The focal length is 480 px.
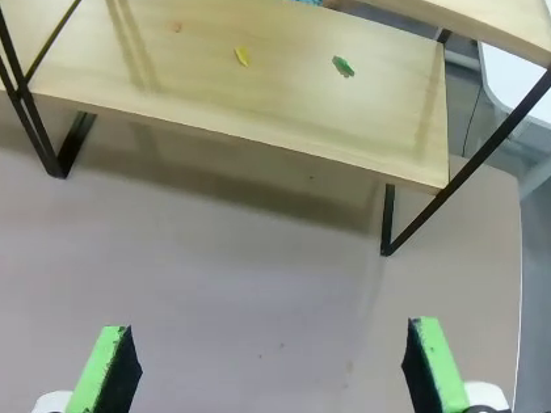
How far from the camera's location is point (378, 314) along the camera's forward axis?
20.67 inches

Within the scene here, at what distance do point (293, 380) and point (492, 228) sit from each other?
1.096 feet

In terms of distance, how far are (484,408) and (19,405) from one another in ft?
1.58

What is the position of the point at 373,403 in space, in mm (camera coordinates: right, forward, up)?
(107, 481, -214)

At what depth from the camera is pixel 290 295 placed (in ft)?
1.71

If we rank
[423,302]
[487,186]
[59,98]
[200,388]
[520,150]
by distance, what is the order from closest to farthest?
1. [59,98]
2. [200,388]
3. [423,302]
4. [487,186]
5. [520,150]

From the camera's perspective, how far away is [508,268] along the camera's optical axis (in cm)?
57.4

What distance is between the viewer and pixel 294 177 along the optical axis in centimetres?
58.3

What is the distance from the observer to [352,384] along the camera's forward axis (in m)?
0.49

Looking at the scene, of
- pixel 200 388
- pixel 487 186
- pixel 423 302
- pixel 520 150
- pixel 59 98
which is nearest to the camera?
pixel 59 98

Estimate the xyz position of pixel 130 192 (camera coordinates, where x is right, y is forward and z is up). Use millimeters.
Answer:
(-170, 540, 17)

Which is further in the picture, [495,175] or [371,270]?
[495,175]

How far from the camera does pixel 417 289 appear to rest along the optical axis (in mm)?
544

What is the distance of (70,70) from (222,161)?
23.4 cm

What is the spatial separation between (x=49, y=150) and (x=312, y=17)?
303mm

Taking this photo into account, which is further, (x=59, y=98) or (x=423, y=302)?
(x=423, y=302)

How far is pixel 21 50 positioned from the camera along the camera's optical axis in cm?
37.6

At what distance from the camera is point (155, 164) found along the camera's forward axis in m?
0.56

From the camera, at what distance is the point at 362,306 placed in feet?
1.73

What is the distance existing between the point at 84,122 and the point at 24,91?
0.18m

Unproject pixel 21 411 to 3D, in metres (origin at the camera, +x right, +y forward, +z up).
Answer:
(-0.263, 0.416, -0.215)

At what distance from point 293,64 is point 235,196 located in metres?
0.19

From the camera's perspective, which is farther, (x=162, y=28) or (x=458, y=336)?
(x=458, y=336)
